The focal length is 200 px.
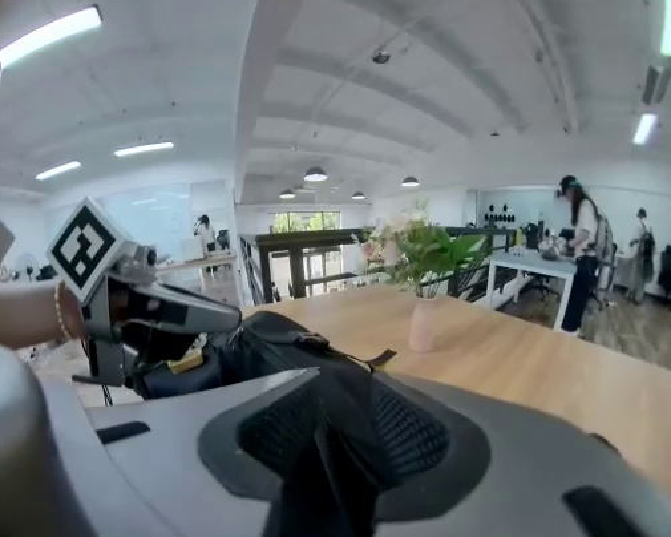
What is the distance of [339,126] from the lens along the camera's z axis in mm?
3993

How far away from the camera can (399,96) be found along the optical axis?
122.17 inches

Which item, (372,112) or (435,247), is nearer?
(435,247)

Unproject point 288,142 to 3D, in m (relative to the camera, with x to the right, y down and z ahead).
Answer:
(-1.121, -2.993, 4.322)

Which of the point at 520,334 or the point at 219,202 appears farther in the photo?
the point at 219,202

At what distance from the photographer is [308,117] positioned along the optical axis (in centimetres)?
372.3

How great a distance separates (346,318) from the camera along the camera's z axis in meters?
0.613

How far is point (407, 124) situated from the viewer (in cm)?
409.4

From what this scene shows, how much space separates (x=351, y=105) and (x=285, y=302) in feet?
14.618

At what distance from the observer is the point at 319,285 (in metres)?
0.998

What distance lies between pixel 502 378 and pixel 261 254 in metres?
0.884

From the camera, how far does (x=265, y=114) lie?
3.500 m

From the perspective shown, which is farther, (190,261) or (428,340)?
(190,261)

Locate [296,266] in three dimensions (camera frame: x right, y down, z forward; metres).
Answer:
(-0.179, -0.010, 0.922)

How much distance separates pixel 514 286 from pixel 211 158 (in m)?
6.132

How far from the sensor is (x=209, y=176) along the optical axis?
4.016 m

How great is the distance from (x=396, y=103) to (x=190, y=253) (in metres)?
4.472
